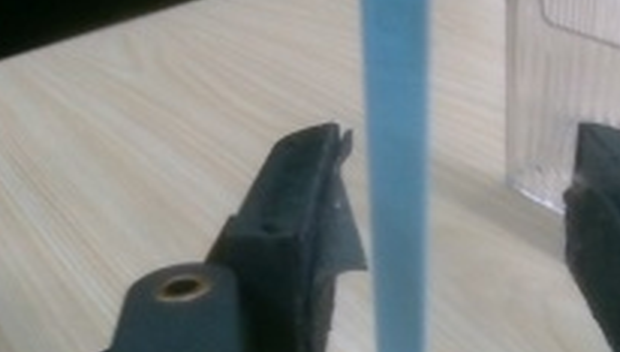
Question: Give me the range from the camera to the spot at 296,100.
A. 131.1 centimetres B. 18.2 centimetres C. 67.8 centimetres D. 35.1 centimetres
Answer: D. 35.1 centimetres

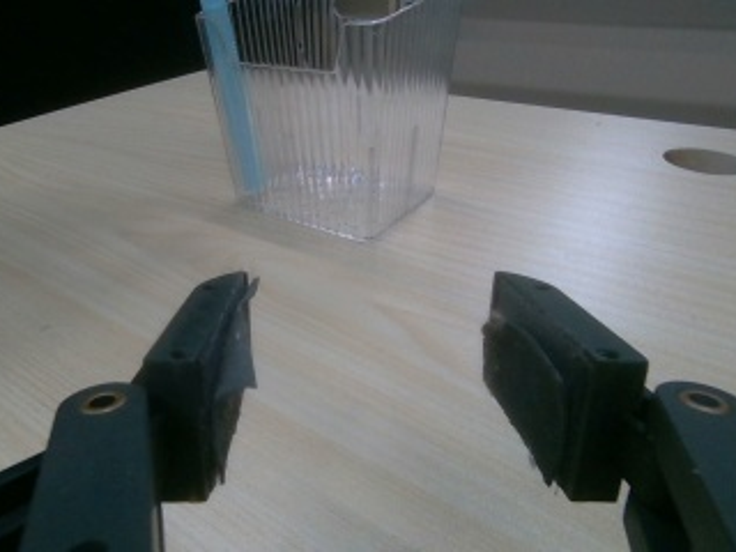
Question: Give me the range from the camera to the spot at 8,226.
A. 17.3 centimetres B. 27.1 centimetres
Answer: B. 27.1 centimetres

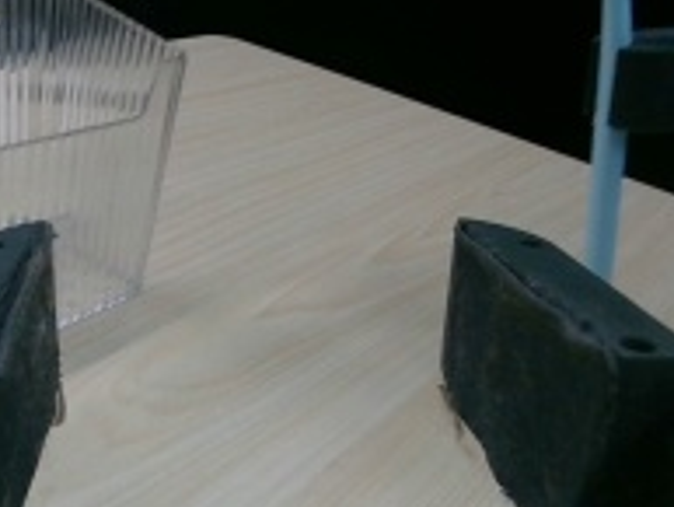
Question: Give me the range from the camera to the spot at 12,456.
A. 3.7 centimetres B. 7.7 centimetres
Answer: B. 7.7 centimetres

